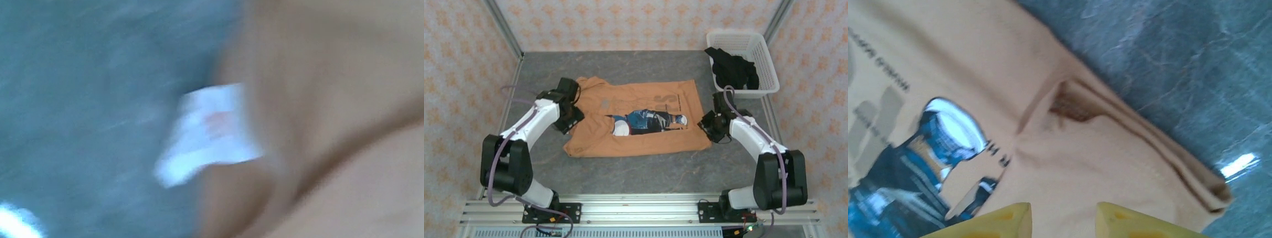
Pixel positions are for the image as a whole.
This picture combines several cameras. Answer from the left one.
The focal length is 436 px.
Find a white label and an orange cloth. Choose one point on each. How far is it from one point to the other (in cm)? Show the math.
White label: pixel (209, 131), depth ≈ 15.4 cm
Orange cloth: pixel (379, 237), depth ≈ 17.1 cm
Difference across the image ≈ 7.6 cm
Depth difference = 17.1 - 15.4 = 1.7 cm
Straight-line distance = √(difference across the image² + depth difference²) = √(7.6² + 1.7²) = 7.8 cm
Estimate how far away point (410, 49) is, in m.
0.16
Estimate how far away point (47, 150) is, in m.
0.15
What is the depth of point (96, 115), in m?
0.15
